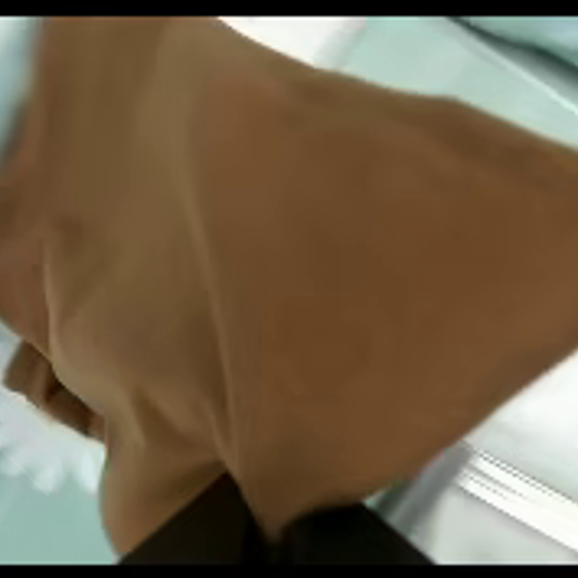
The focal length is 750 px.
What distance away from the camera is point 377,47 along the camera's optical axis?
1.333 ft

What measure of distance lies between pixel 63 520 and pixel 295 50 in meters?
0.304

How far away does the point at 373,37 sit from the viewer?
0.406m

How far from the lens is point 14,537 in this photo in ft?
1.454

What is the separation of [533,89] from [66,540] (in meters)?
0.370

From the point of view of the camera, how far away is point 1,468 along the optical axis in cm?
43.9

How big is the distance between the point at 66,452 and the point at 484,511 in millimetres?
247

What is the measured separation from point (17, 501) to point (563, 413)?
32.3 centimetres

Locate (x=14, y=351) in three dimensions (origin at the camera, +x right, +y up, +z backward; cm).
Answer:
(-16.0, -3.6, -43.1)

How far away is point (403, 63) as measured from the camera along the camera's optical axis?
406 millimetres

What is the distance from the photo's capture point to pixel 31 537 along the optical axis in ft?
1.454

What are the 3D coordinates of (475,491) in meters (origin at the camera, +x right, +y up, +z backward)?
(0.107, -0.117, -0.428)

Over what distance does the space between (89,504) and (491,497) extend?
0.777ft

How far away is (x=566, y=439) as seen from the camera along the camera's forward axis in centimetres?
42.4

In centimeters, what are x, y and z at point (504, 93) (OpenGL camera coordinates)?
(11.3, 10.3, -40.5)

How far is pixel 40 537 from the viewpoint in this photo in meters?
0.443

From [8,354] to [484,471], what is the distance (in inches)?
11.19

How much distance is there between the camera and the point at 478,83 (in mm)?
405
